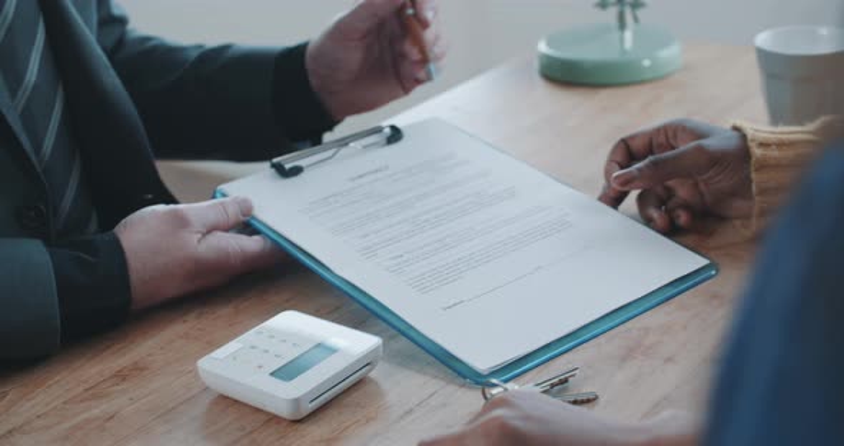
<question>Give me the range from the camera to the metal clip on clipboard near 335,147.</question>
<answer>Roughly 122.6 centimeters</answer>
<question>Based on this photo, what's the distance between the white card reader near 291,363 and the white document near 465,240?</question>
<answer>Roughly 17.8 centimeters</answer>
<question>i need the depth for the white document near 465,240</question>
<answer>Roughly 109.0 centimeters</answer>
